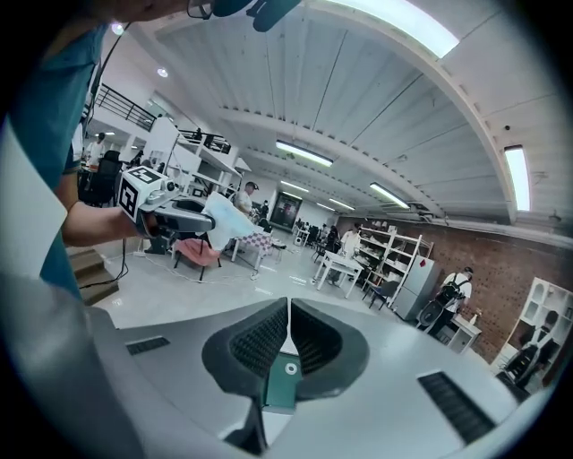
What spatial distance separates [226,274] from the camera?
1.525m

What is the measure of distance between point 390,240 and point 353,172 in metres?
1.694

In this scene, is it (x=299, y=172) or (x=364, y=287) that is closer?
(x=364, y=287)

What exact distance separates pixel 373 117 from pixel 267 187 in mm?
3037

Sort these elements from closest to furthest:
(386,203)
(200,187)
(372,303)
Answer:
(200,187) < (372,303) < (386,203)

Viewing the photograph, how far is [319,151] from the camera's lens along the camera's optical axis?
79.18 inches

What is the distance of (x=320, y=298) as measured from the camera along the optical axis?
5.799 feet

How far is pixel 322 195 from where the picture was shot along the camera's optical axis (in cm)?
349.6

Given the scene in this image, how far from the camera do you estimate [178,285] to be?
101.5cm

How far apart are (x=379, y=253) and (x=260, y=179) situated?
3646 millimetres

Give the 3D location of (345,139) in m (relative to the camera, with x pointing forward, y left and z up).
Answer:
(1.492, -0.728, 1.176)

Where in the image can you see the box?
(286, 377)

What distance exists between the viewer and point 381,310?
187.1cm

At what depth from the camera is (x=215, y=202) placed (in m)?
0.177

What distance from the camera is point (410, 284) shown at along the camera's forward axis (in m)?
1.768

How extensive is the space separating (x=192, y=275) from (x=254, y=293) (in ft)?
2.315

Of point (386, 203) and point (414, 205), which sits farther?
point (386, 203)

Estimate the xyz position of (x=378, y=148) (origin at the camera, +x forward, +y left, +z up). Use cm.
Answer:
(135.9, -111.4, 101.9)
